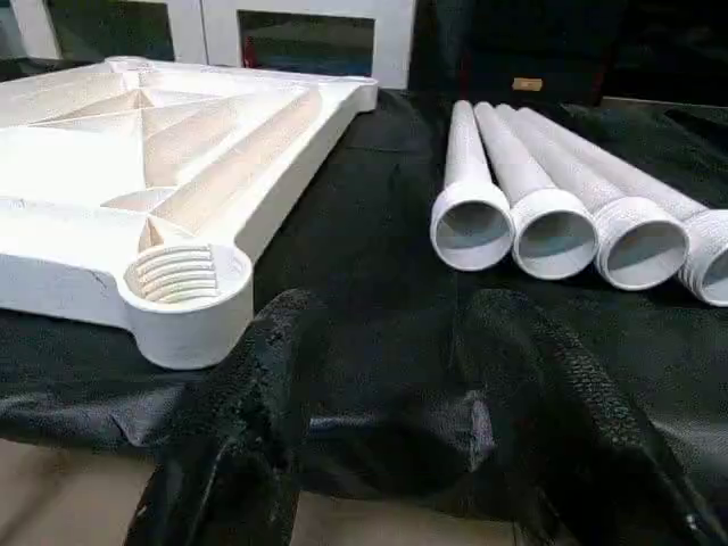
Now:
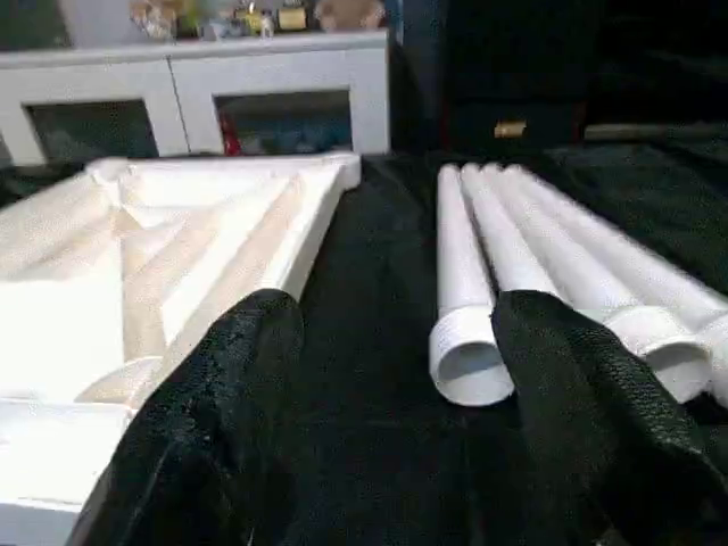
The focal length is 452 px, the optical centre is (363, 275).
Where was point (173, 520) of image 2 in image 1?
on the gripper
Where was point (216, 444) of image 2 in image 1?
on the gripper
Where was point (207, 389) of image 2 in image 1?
on the gripper
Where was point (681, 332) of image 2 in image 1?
[667, 214]
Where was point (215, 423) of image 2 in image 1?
on the gripper
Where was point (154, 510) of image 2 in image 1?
on the gripper
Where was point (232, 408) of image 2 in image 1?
on the gripper
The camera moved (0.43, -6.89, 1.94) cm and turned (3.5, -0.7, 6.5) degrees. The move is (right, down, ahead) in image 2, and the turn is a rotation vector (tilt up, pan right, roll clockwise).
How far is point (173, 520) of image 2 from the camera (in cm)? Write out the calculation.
Match in image 1: it moves with the camera, so can't triangulate
Depth by eye ~ 5.4 cm
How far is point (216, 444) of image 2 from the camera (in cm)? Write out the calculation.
Match in image 1: it moves with the camera, so can't triangulate
Depth by eye ~ 6.2 cm
